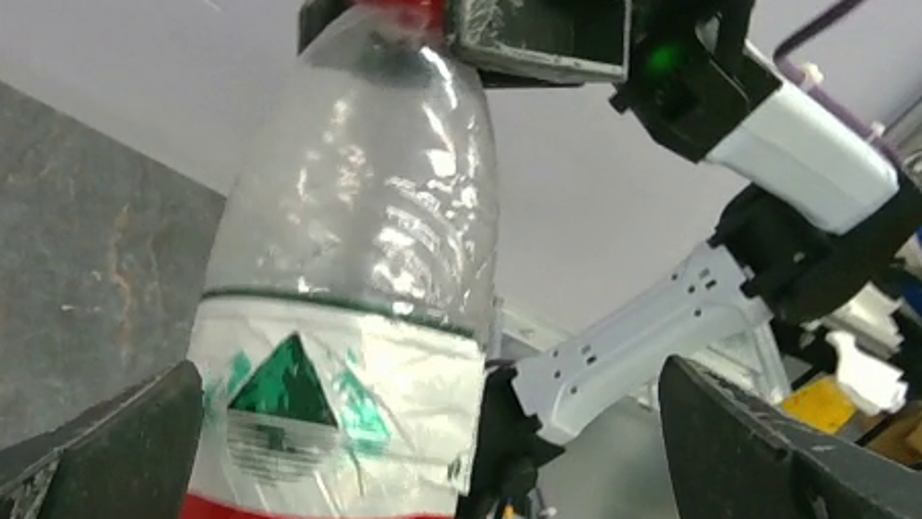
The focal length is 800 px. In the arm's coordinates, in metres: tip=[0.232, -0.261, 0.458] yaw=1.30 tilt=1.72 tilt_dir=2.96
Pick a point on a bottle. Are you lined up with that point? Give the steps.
Bottle: at (348, 309)
Going straight down, the gripper lands at: (415, 376)
Error right in the image ≈ -0.015 m
Error up in the image ≈ 0.007 m
Image right, in the arm's axes = (cos(yaw), sin(yaw)) = (cos(1.30), sin(1.30)) = (0.267, 0.964)
Image up, in the arm's axes = (-sin(yaw), cos(yaw)) = (-0.964, 0.267)
Move = error right · image right + error up · image up = -0.015 · (0.267, 0.964) + 0.007 · (-0.964, 0.267) = (-0.011, -0.013) m
Goal = tip + move = (0.232, -0.261) + (-0.011, -0.013) = (0.221, -0.274) m
Length of the move = √((-0.011)² + (-0.013)²) = 0.017 m
Lined up (within 0.02 m)? 0.017 < 0.02, so yes
